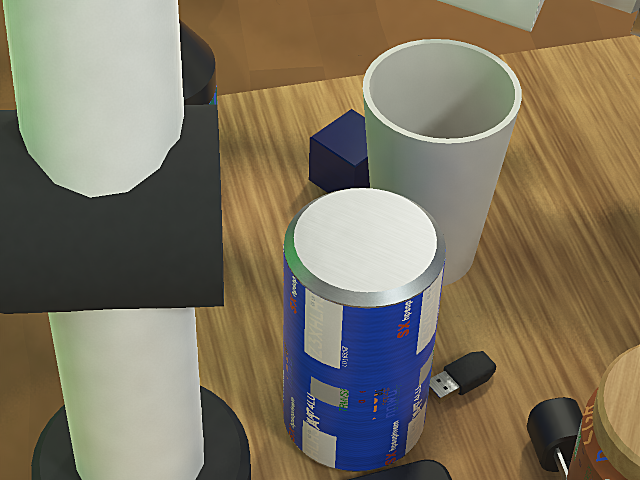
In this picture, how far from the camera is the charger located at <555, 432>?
63.0 cm
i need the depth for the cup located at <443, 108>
70.7 cm
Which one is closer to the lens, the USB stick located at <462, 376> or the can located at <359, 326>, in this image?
the can
